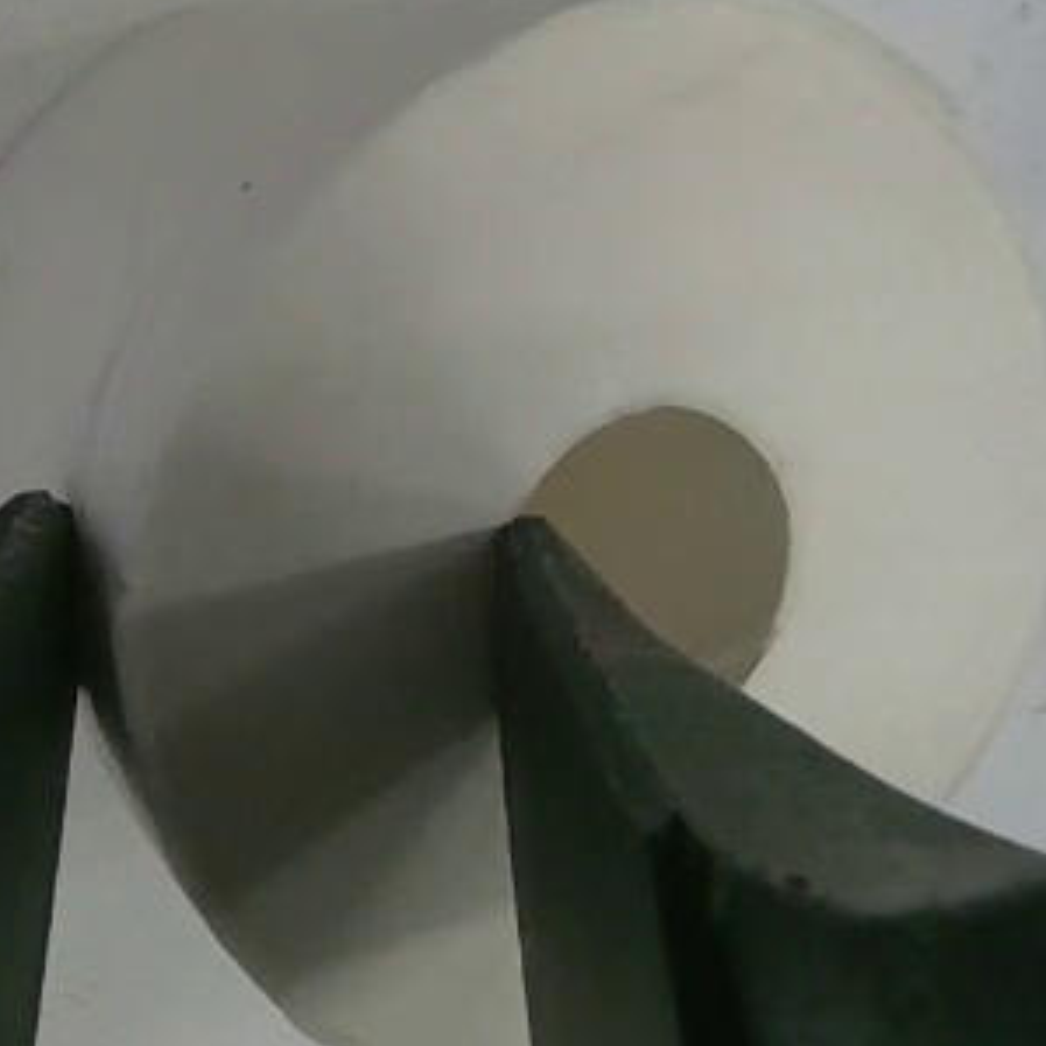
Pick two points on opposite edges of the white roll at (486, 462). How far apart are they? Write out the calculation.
True size ≈ 10.0 cm
Opposite edges: (102, 689), (976, 175)
Size in pixels = √((976 - 102)² + (689 - 175)²) = 1014 px
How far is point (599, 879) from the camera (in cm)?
8.5
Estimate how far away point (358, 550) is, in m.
0.135
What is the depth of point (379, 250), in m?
0.130
